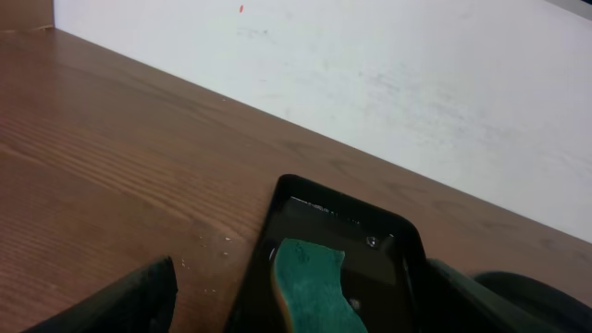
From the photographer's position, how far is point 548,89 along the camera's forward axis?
52.8 cm

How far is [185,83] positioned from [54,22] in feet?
0.92

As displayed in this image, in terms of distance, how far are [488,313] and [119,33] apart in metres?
0.70

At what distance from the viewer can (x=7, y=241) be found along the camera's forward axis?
233mm

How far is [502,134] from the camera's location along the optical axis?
57.4cm

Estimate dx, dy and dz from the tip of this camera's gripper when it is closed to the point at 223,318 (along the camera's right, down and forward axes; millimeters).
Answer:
(-61, 91, 150)

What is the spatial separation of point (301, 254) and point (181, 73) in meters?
0.47

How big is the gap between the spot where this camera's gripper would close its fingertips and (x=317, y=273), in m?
0.19

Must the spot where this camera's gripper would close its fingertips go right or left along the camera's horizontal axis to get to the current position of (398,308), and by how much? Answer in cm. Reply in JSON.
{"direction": "right", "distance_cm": 10.6}

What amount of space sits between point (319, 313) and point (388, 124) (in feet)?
1.41

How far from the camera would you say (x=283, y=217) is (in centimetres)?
36.1

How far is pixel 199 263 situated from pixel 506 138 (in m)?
0.60

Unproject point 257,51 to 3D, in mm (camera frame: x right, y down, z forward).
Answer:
(-75, -214, 555)

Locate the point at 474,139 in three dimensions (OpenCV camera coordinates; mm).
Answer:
(346, -54, 584)

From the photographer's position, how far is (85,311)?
0.197ft

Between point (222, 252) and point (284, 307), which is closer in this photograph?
point (284, 307)

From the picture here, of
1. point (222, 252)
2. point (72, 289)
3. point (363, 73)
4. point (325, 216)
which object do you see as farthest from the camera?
point (363, 73)

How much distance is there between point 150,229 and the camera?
11.37 inches

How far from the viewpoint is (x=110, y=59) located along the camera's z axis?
0.56 meters

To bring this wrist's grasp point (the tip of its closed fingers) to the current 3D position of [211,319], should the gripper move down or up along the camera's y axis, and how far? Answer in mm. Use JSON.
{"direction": "down", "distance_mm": 90}

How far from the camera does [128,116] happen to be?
430mm

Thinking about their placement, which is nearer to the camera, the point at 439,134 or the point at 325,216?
the point at 325,216

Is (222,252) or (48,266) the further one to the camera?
(222,252)

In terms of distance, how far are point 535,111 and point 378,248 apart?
0.43 meters

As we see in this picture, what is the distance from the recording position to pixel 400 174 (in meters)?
0.60

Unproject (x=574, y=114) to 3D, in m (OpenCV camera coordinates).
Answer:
(0.505, -0.096, 0.543)

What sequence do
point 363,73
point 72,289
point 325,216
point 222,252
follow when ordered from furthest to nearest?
point 363,73
point 325,216
point 222,252
point 72,289
